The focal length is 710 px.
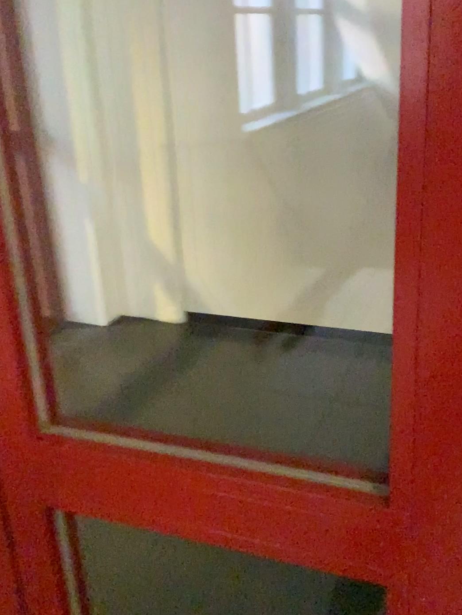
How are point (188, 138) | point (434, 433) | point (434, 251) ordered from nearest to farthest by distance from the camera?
point (434, 251)
point (434, 433)
point (188, 138)

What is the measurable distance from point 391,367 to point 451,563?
19 cm

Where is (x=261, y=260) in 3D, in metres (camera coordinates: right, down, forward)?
(0.16, -0.24, 3.67)

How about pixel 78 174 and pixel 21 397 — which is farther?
pixel 78 174

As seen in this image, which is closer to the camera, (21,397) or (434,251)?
(434,251)

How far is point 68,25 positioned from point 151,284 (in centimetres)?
140

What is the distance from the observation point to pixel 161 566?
2178 mm

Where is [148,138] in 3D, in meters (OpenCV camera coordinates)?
(-0.43, -0.88, 3.65)

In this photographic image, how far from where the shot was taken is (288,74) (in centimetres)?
325

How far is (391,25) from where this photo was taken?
118 inches

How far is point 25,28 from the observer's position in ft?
11.3

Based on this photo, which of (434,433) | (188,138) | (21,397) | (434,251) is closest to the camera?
(434,251)

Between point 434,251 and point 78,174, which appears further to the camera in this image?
point 78,174

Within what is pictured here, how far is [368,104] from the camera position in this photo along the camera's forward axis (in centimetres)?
317

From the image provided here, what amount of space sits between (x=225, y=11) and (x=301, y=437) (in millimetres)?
1978

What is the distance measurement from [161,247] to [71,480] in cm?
310

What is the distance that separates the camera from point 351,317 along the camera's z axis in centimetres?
345

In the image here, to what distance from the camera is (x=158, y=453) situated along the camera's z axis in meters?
0.77

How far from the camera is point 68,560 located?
35.7 inches

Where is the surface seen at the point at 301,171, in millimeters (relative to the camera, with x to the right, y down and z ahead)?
(343, -662, 3412)

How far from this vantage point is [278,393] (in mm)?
3118

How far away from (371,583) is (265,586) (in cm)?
147

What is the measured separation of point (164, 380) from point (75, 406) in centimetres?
43
